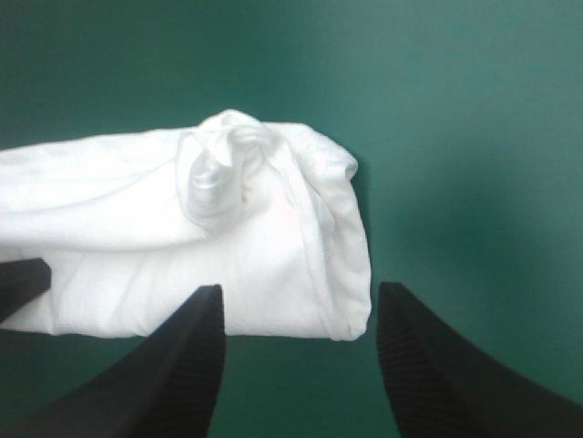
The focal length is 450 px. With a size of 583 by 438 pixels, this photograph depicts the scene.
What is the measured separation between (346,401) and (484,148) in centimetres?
15.5

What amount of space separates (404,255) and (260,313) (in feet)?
0.284

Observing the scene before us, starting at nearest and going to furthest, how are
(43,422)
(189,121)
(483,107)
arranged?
(43,422) < (483,107) < (189,121)

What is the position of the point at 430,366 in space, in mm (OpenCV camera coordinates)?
(25, 30, 80)

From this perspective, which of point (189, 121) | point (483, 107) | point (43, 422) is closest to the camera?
point (43, 422)

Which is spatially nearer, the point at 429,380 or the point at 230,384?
the point at 429,380

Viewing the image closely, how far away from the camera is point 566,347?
0.212 m

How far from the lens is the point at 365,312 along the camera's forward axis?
0.790ft

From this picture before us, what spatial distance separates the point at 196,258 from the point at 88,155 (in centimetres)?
11.5

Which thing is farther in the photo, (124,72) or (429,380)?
(124,72)

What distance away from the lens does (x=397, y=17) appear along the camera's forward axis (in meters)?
0.240

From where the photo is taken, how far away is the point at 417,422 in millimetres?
90

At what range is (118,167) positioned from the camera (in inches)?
12.03

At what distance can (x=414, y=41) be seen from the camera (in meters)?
0.237

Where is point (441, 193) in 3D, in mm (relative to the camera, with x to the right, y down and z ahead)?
(77, -2, 232)

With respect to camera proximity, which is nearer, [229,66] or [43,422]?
[43,422]

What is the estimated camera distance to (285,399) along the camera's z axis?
10.48 inches

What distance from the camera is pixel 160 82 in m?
0.296

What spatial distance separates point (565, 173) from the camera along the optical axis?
21.1cm

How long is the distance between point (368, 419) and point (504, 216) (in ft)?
0.428

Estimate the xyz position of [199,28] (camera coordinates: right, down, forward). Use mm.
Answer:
(-58, -106, 285)

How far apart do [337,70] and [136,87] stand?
0.140 meters

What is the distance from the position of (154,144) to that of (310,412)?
19.1cm
